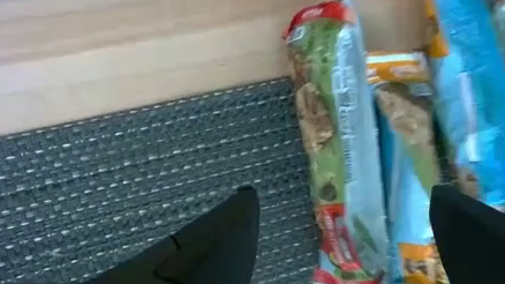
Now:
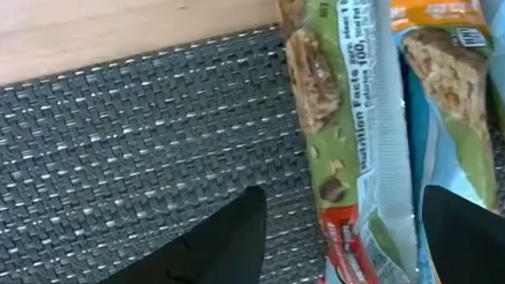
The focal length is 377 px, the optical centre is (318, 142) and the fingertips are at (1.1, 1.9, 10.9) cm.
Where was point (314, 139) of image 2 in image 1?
[316, 156]
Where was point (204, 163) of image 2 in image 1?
[231, 176]
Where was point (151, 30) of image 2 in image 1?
[198, 80]
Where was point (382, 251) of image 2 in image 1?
[362, 241]
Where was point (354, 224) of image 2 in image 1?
[343, 218]
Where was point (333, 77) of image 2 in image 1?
[329, 115]
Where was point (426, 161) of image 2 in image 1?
[393, 175]
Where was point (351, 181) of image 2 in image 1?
[341, 186]
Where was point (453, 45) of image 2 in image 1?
[409, 94]
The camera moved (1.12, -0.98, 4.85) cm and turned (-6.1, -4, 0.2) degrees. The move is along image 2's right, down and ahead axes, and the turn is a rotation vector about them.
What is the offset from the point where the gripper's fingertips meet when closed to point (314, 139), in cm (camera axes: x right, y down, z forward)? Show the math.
In image 1: (316, 156)
Lens distortion: small
Without the rotation = (316, 156) rotated by (6.1, 4, -0.2) degrees = (342, 116)
Parallax in x = 342 - 314 = 28 px
Pixels from centre = 342 - 318 = 24 px
Depth = (focal length * move right - pixels from centre * move ahead) / parallax = (377 * 1.12 - 24 * 4.85) / 28 = (422.24 - 116.4) / 28 = 305.84 / 28 = 10.9 cm
Right of the camera = (x - centre x) * depth / focal length = (314 - 318) * 10.9 / 377 = -0.1 cm
Down from the camera = (y - centre y) * depth / focal length = (139 - 142) * 10.9 / 377 = -0.1 cm
Offset = (right, down, depth) - fingertips = (-0.1, -0.1, 10.9) - (1.1, 1.9, 10.9) = (-1.2, -2.0, 0.0) cm
Between the fingers? no
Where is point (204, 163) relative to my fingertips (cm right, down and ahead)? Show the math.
In image 1: (231, 176)
Lens distortion: small
Without the rotation = (231, 176) rotated by (6.1, 4, -0.2) degrees = (259, 136)
Parallax in x = 259 - 204 = 55 px
Pixels from centre = 259 - 318 = -59 px
Depth = (focal length * move right - pixels from centre * move ahead) / parallax = (377 * 1.12 - (-59) * 4.85) / 55 = (422.24 - (-286.15)) / 55 = 708.39 / 55 = 12.9 cm
Right of the camera = (x - centre x) * depth / focal length = (204 - 318) * 12.9 / 377 = -3.9 cm
Down from the camera = (y - centre y) * depth / focal length = (163 - 142) * 12.9 / 377 = 0.7 cm
Offset = (right, down, depth) - fingertips = (-3.9, 0.7, 12.9) - (1.1, 1.9, 10.9) = (-5.0, -1.2, 2.0) cm
Between the fingers? no
